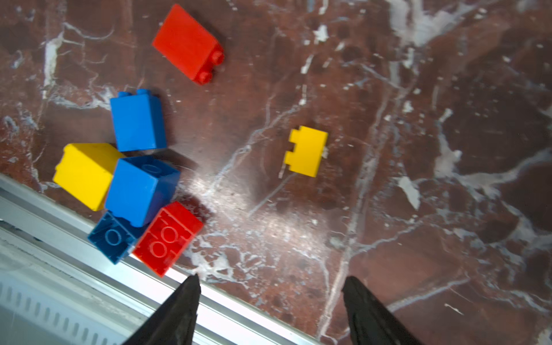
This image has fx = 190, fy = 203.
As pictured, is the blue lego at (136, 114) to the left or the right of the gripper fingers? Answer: Left.
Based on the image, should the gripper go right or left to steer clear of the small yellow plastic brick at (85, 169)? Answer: Right.
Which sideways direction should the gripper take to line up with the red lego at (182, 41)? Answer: Left.
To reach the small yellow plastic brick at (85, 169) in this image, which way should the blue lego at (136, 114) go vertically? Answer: Down.
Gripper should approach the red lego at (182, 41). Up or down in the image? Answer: Up.
